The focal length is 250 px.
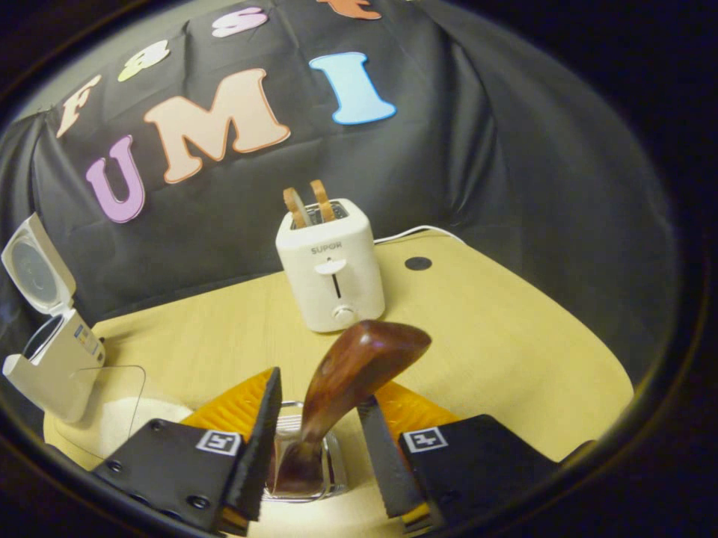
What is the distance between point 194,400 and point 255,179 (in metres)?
0.586

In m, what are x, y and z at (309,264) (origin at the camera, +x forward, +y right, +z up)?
(0.286, -0.060, 0.007)

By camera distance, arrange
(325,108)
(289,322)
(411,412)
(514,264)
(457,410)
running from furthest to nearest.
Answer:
1. (514,264)
2. (325,108)
3. (289,322)
4. (457,410)
5. (411,412)

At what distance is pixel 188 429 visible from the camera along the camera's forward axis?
53 millimetres

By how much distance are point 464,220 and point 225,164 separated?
702mm

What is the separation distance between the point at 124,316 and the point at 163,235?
0.340m

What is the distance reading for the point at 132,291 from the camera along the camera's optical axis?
0.550 meters

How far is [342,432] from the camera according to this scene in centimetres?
19.8

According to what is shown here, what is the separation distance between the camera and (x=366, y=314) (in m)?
0.340

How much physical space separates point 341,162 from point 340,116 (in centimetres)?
15.1

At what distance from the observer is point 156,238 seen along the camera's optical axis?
1.764ft

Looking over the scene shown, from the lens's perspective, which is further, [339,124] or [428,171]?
[428,171]

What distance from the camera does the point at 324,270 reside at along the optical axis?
285 mm

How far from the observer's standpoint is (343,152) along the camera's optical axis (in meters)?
0.557

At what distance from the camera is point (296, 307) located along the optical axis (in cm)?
42.8

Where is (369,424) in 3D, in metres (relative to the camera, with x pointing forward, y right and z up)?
(0.096, 0.009, -0.086)

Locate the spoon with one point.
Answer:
(348,381)

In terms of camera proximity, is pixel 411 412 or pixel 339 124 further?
pixel 339 124
